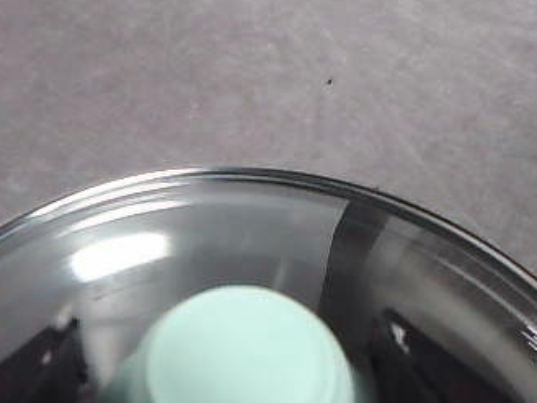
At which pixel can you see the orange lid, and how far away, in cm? not visible
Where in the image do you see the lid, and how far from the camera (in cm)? column 18, row 287, 16.8 cm
